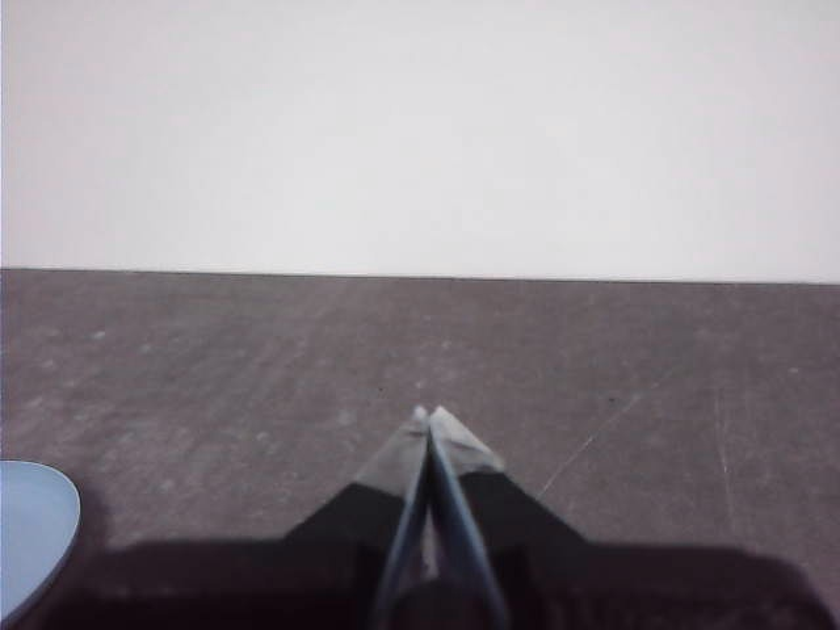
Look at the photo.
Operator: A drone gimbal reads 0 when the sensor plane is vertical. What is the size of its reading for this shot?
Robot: roughly 27 deg
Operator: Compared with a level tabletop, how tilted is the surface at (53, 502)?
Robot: roughly 31 deg
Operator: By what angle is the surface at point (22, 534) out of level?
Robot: roughly 7 deg
